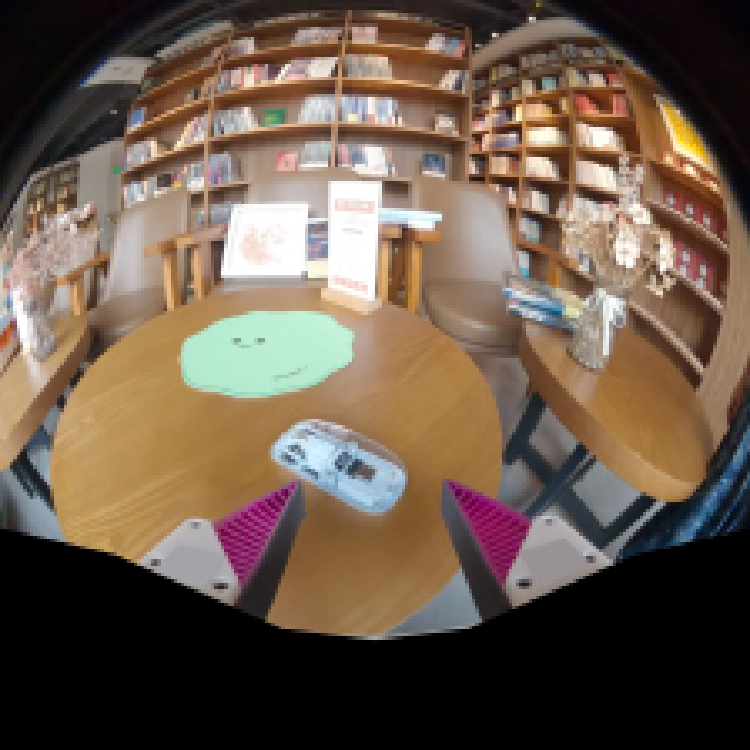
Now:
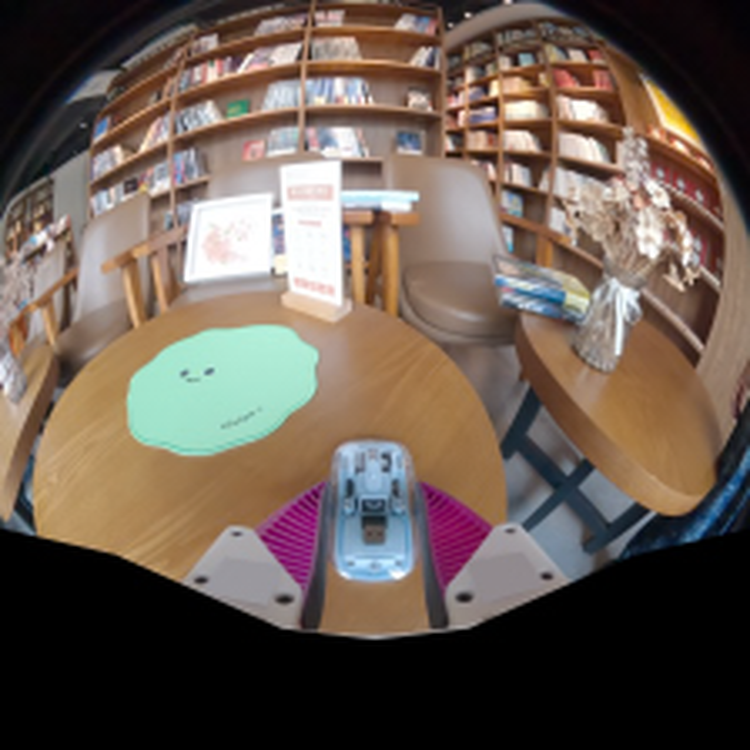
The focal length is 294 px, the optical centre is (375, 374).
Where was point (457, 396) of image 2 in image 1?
[464, 373]
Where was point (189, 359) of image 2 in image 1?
[240, 331]
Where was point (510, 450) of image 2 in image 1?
[513, 456]
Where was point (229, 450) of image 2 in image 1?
[279, 395]
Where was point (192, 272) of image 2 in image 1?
[229, 269]
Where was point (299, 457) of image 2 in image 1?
[338, 402]
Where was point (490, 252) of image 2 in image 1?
[503, 272]
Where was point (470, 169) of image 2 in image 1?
[490, 194]
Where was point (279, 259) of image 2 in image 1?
[312, 265]
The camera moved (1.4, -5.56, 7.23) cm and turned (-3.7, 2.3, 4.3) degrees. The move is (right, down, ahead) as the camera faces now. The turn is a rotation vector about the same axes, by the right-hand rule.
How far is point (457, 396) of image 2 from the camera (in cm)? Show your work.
In image 1: (464, 373)
Lens distortion: small
Corrected for the turn = (464, 373) rotated by (3.7, -2.3, -4.3) degrees = (450, 348)
Shift in y = 348 - 396 = -48 px
Pixels from centre = 348 - 374 = -26 px
Depth = (focal length × move down - pixels from centre × move ahead) / shift = (294 × (-5.56) - (-26) × 7.23) / (-48) = (-1634.64 - (-187.98)) / (-48) = -1446.66 / (-48) = 30.1 cm
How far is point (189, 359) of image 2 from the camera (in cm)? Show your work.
In image 1: (240, 331)
Lens distortion: too large to triangulate
Depth by eye ≈ 32.3 cm
